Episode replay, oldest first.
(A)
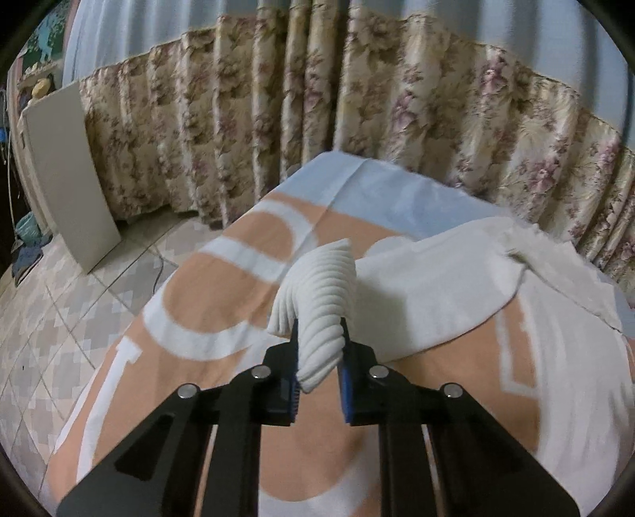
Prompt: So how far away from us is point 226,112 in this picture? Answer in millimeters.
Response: Somewhere near 655 mm.

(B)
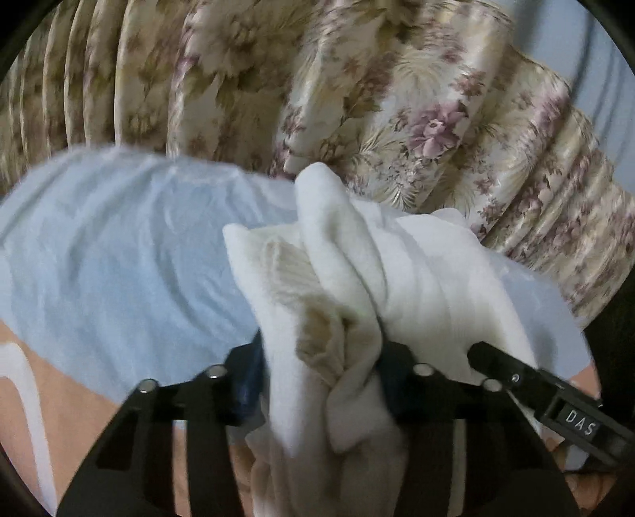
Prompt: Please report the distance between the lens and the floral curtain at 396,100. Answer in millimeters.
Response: It's about 371 mm away.

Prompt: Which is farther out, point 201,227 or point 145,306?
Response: Point 201,227 sits farther back.

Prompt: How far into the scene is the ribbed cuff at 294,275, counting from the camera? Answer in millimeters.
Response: The depth is 122 mm.

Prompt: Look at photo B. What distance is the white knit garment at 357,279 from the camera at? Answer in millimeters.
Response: About 124 mm from the camera.

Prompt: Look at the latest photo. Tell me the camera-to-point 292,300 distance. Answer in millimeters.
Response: Approximately 108 mm.

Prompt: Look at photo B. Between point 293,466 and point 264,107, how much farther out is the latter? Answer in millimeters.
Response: 336 mm behind.

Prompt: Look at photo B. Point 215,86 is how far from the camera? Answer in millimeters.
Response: That's 291 mm.

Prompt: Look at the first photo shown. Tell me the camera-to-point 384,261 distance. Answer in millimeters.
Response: About 251 mm.

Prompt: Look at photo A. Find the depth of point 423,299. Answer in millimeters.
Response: I'd estimate 219 mm.

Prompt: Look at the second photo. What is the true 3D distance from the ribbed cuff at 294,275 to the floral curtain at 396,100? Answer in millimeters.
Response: Best guess: 429 mm.

